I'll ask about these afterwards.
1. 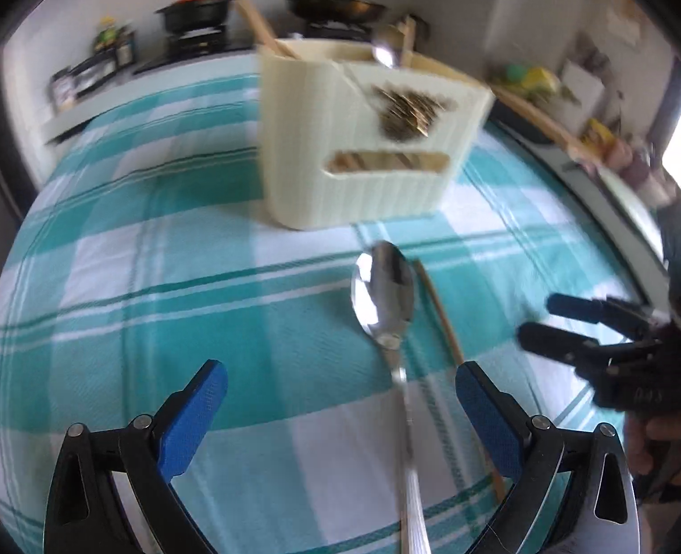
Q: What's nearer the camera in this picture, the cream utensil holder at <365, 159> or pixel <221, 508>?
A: pixel <221, 508>
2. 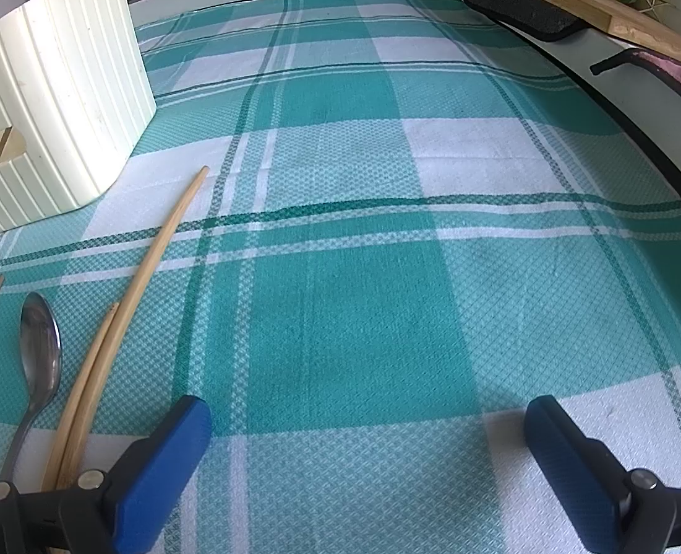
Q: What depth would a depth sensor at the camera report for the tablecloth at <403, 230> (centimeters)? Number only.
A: 15.4
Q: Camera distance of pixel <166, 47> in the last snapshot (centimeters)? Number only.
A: 37.2
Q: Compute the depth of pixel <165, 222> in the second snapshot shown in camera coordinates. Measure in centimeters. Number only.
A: 16.8
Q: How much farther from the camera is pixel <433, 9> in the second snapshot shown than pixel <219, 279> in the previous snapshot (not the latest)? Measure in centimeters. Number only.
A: 24.6
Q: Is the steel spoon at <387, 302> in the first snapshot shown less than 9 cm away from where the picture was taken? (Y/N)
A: N
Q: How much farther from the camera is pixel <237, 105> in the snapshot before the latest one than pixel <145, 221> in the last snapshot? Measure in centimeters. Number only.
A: 17.8
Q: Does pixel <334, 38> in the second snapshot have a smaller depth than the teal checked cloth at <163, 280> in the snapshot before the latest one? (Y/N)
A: N
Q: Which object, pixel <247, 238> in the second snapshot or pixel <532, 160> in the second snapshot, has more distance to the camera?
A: pixel <532, 160> in the second snapshot
